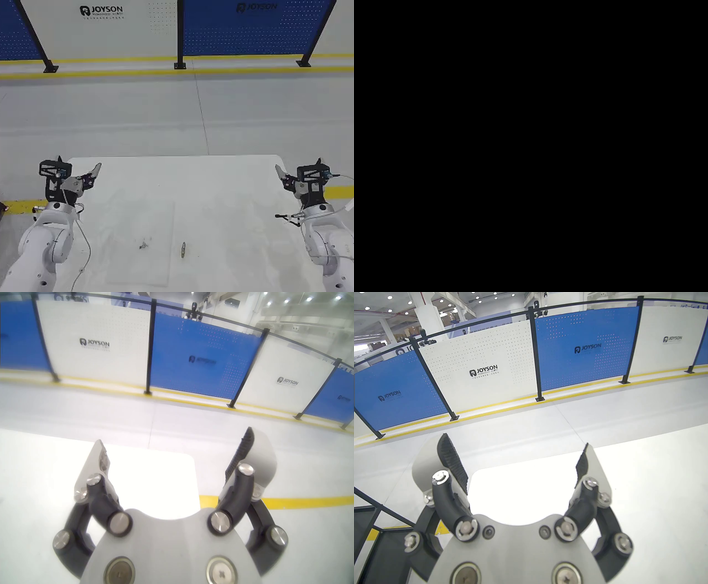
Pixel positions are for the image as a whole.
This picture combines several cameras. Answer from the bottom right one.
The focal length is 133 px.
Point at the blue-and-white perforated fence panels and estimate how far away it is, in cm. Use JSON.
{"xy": [561, 369], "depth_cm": 190.2}
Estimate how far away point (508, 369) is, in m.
1.830
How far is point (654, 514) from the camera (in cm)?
28.7
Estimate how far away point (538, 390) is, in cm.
205.4
